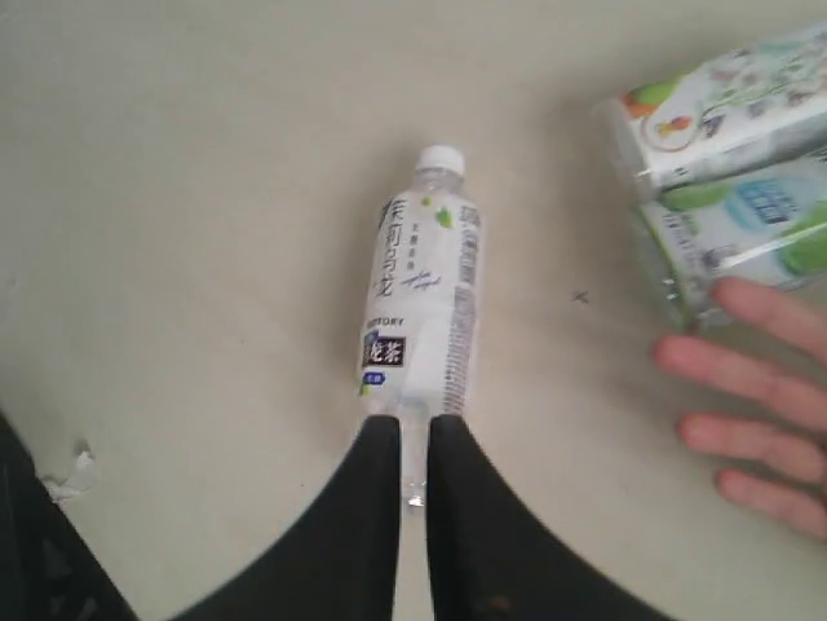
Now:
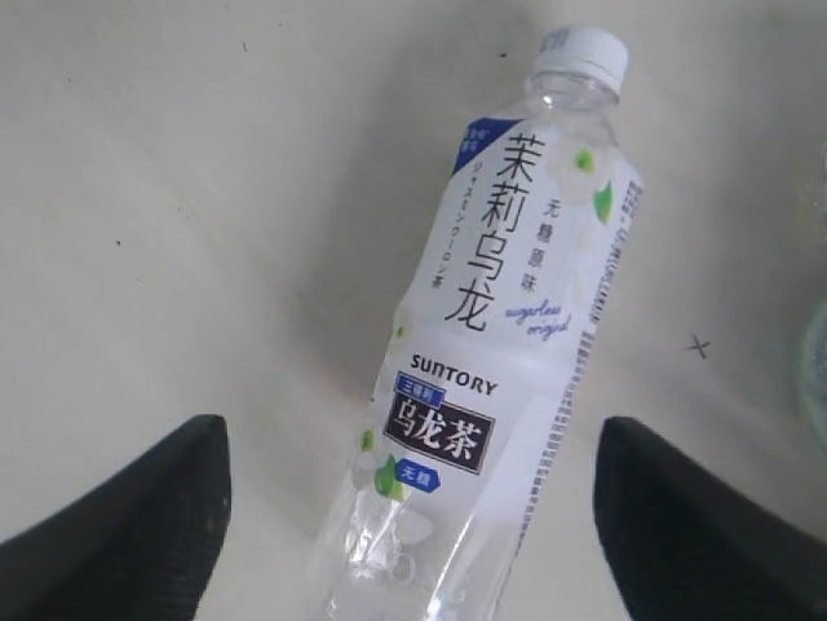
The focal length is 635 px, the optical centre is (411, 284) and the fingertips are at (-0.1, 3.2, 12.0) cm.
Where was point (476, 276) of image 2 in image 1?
[385, 271]
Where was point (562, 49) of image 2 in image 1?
[424, 160]
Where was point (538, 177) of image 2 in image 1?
[405, 216]
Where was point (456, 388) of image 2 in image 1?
[383, 327]
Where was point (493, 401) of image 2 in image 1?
[403, 328]
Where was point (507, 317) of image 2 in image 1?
[402, 285]
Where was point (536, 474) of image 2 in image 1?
[446, 367]
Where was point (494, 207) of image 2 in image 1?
[388, 238]
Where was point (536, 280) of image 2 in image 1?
[414, 263]
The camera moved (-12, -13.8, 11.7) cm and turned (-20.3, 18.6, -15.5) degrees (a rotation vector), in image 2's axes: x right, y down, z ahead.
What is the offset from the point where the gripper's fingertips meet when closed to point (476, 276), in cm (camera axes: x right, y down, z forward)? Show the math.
In image 1: (385, 271)
Lens distortion: small
Corrected for the turn = (385, 271) rotated by (20.3, -18.6, 15.5) degrees = (197, -14)
Shift in y = -14 − 276 = -290 px
Pixels from centre = -14 − 284 = -298 px
Depth = (focal length × move down − pixels from centre × move ahead) ÷ shift = (635 × (-13.8) − (-298) × 11.7) ÷ (-290) = (-8763 − (-3486.6)) ÷ (-290) = -5276.4 ÷ (-290) = 18.2 cm
Right of the camera = (x − centre x) × depth ÷ focal length = (476 − 411) × 18.2 ÷ 635 = 1.9 cm
Down from the camera = (y − centre y) × depth ÷ focal length = (276 − 284) × 18.2 ÷ 635 = -0.2 cm
From the fingertips = (right, down, depth) − fingertips = (1.9, -0.2, 18.2) − (-0.1, 3.2, 12.0) = (2.0, -3.4, 6.2) cm
If I closed now, would that point be between the fingertips? no
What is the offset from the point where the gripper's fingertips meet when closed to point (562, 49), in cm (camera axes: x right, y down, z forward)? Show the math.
In image 1: (424, 160)
Lens distortion: small
Corrected for the turn = (424, 160) rotated by (20.3, -18.6, 15.5) degrees = (273, -134)
Shift in x = 273 − 562 = -289 px
Pixels from centre = 273 − 411 = -138 px
Depth = (focal length × move right − pixels from centre × move ahead) ÷ shift = (635 × (-12) − (-138) × 11.7) ÷ (-289) = (-7620 − (-1614.6)) ÷ (-289) = -6005.4 ÷ (-289) = 20.8 cm
Right of the camera = (x − centre x) × depth ÷ focal length = (562 − 411) × 20.8 ÷ 635 = 4.9 cm
Down from the camera = (y − centre y) × depth ÷ focal length = (49 − 284) × 20.8 ÷ 635 = -7.7 cm
From the fingertips = (right, down, depth) − fingertips = (4.9, -7.7, 20.8) − (-0.1, 3.2, 12.0) = (5.0, -10.9, 8.8) cm
If I closed now, would that point be between the fingertips? no
